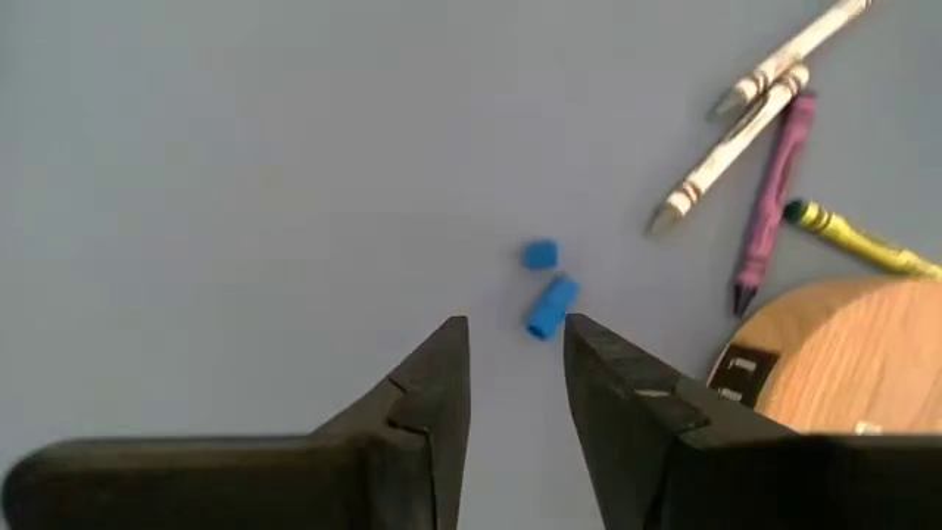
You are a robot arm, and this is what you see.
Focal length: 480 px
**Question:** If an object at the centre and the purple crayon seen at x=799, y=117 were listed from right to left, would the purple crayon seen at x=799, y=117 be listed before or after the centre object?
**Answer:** before

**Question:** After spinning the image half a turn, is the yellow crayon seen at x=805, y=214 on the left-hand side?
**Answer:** yes

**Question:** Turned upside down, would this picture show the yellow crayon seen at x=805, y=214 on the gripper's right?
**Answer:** no

